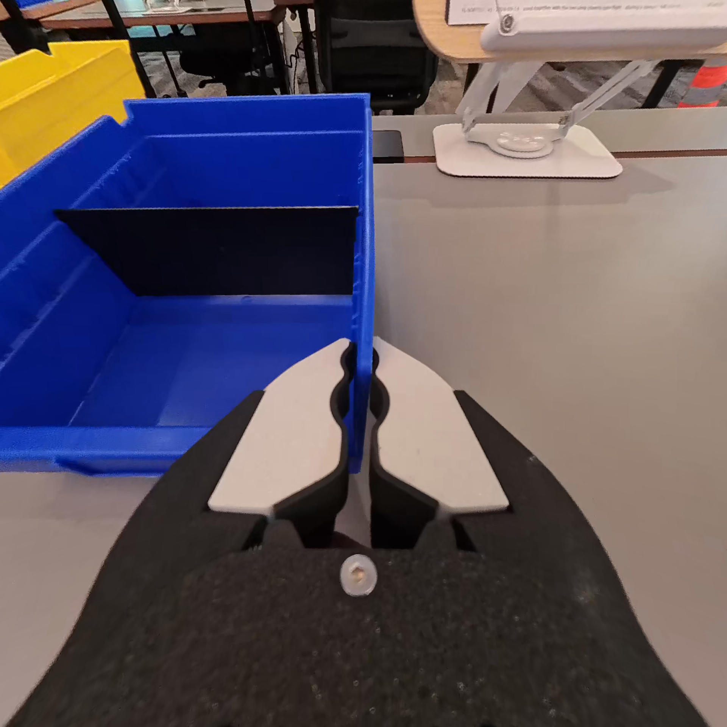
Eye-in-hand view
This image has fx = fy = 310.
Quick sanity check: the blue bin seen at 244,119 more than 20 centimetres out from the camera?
yes

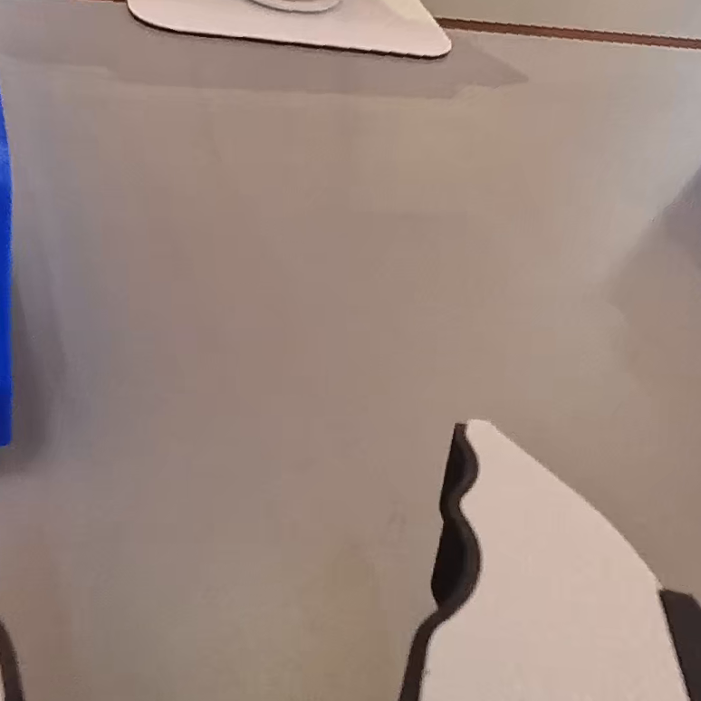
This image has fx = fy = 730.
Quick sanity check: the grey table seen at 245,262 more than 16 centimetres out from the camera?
yes

